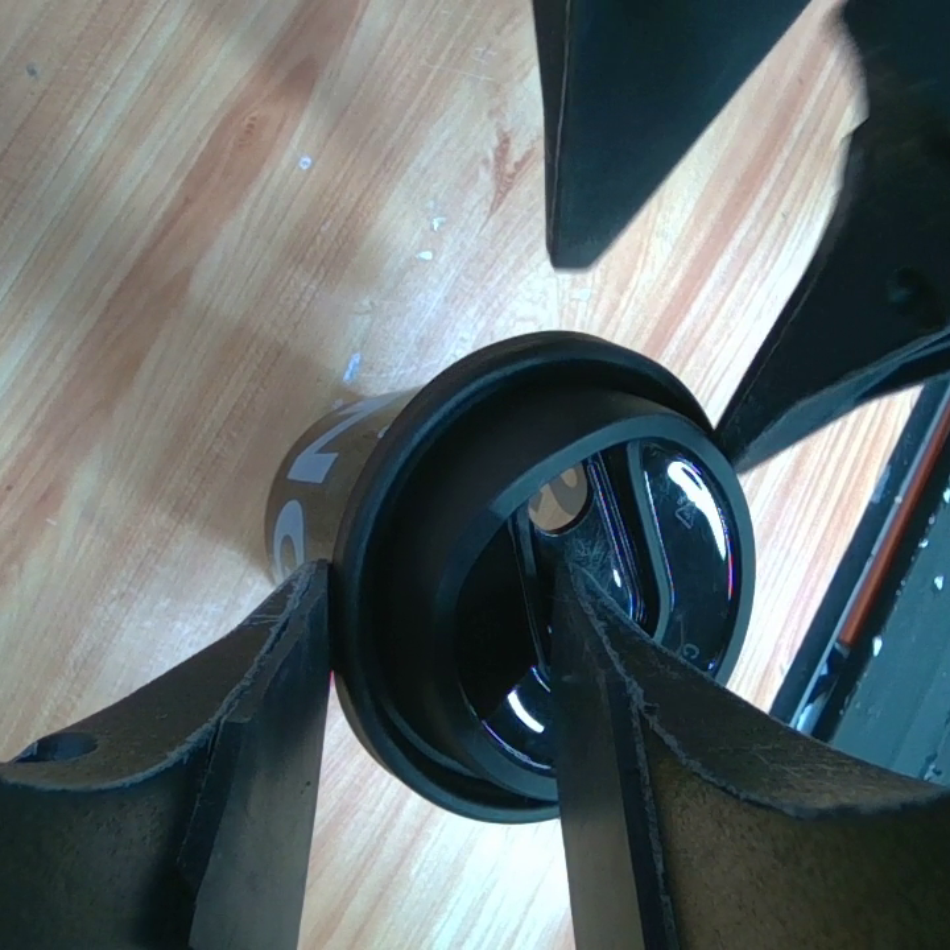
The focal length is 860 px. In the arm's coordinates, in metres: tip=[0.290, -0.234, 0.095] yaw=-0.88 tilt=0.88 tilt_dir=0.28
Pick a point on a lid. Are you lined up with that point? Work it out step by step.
Lid: pixel (461, 574)
Going straight down, the gripper lands at: (440, 592)
Error right in the picture: about -0.005 m (as if seen from straight overhead; perspective puts the point's pixel right of the landing spot)
Error up in the picture: about 0.007 m
Picture right, in the arm's axes = (cos(yaw), sin(yaw)) = (cos(-0.88), sin(-0.88)) = (0.637, -0.771)
Picture up, in the arm's axes = (-sin(yaw), cos(yaw)) = (0.771, 0.637)
Move = error right * picture right + error up * picture up = -0.005 * (0.637, -0.771) + 0.007 * (0.771, 0.637) = (0.002, 0.008) m
Goal = tip + move = (0.290, -0.234) + (0.002, 0.008) = (0.292, -0.226) m
Distance to move = sqrt(0.002^2 + 0.008^2) = 0.008 m
Lined up (within 0.02 m)? 0.008 < 0.02, so yes
